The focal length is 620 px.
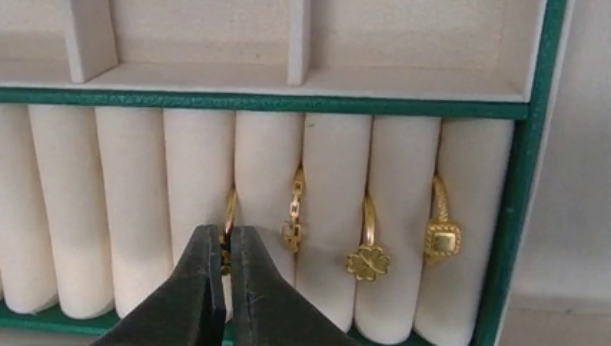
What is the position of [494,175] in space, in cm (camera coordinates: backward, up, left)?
(-14.0, 0.0, -4.0)

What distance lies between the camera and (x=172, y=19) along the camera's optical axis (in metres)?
0.141

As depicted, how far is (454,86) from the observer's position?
5.31 inches

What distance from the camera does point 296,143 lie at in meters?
0.141

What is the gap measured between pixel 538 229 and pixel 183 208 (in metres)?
0.088

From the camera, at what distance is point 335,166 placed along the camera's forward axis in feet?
0.464

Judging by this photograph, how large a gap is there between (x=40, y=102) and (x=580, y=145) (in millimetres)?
125

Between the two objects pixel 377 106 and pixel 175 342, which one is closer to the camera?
pixel 175 342

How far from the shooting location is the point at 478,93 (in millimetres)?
132

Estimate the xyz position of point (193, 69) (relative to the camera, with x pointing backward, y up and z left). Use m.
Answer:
(-0.142, 0.024, 0.026)

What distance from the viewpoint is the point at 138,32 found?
0.142 m

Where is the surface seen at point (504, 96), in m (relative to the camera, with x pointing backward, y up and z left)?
(-0.131, 0.016, -0.040)

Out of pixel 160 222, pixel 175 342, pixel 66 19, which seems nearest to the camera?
pixel 175 342

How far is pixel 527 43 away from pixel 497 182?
0.030 meters

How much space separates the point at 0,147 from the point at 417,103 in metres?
0.098

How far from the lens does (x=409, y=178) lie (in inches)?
5.57

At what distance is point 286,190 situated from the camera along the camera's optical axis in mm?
145

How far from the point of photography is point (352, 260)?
148 mm

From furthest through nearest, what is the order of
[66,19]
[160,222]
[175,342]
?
[160,222], [66,19], [175,342]

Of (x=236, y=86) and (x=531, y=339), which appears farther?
(x=531, y=339)

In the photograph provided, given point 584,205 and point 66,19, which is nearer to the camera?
point 66,19
